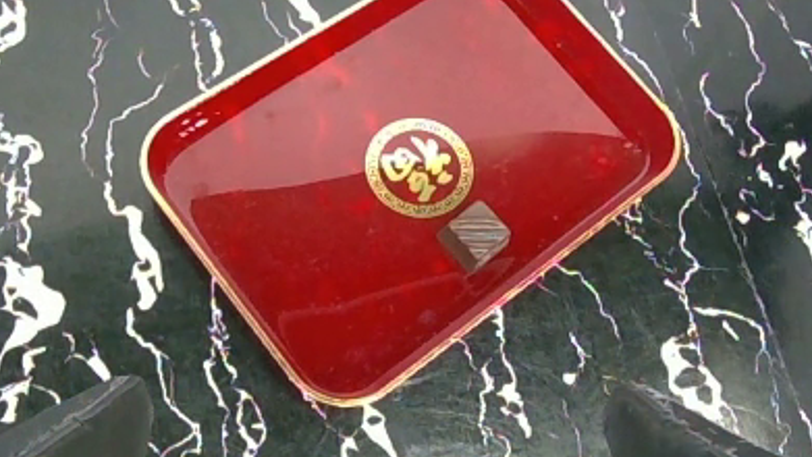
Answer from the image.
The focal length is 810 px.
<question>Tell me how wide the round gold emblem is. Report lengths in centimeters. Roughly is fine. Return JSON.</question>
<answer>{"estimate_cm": 5}</answer>
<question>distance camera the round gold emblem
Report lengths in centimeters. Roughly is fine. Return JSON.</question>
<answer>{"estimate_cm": 41}</answer>
